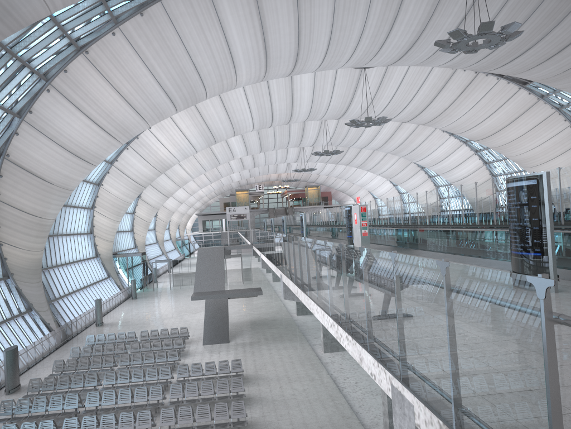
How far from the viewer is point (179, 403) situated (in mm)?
16924

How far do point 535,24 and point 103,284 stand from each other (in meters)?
39.1

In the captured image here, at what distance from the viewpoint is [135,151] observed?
43676 millimetres

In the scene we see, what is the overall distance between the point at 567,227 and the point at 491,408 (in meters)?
9.64

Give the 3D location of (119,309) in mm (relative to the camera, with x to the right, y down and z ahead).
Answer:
(-13789, 7857, 41105)

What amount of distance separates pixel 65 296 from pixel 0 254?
26.8ft

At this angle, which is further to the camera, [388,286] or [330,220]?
[330,220]

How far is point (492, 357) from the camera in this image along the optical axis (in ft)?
8.36

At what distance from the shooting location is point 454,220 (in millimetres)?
16777

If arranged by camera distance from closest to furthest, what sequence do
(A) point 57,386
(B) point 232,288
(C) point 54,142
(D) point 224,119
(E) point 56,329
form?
(A) point 57,386 → (C) point 54,142 → (E) point 56,329 → (D) point 224,119 → (B) point 232,288

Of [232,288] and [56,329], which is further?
[232,288]

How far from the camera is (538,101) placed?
151ft

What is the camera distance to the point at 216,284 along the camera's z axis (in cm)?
2725

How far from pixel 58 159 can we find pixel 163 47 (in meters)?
8.69

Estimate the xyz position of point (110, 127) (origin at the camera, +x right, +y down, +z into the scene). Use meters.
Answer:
(-10.09, -4.99, 28.46)

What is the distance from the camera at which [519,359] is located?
230cm

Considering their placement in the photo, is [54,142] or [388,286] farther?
[54,142]

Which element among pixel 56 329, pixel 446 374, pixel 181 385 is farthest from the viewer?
pixel 56 329

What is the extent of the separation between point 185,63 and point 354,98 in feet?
76.6

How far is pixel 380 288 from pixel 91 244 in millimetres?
44423

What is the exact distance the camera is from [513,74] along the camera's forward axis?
121 feet

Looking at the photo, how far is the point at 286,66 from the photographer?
1242 inches

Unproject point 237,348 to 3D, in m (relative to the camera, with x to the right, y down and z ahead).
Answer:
(-2.45, 6.89, 25.42)
